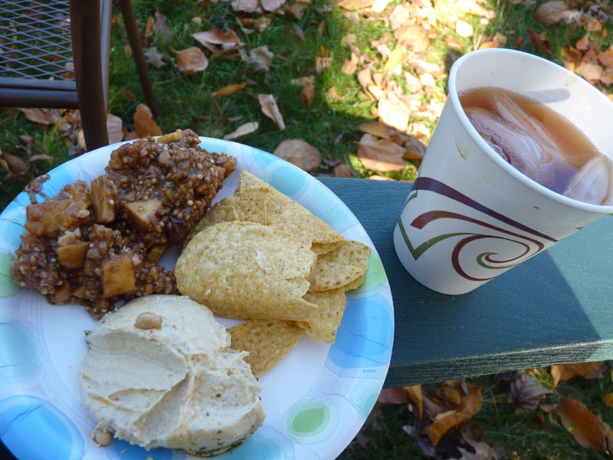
**What's the range from the camera to the dry brown leaf at <380, 154>?**
68.3 cm.

**What is the depth value of the tortilla chip at <247, 272>?**
37.8 cm.

**Could you estimate how far the chopped apple piece at <55, 216> is from the camera?**
35.6 cm.

**Report the depth value at point <67, 353>.**
34.9 cm.

**How far from the camera would you say the food on plate at <119, 223> is?**
37.9 cm.

